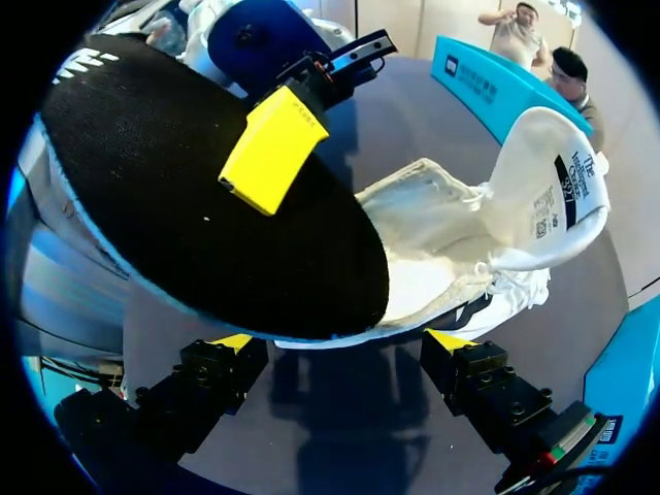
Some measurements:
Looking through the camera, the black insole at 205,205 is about 4 cm away.
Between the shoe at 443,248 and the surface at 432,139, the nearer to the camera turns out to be the shoe at 443,248.
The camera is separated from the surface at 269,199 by 6 cm.
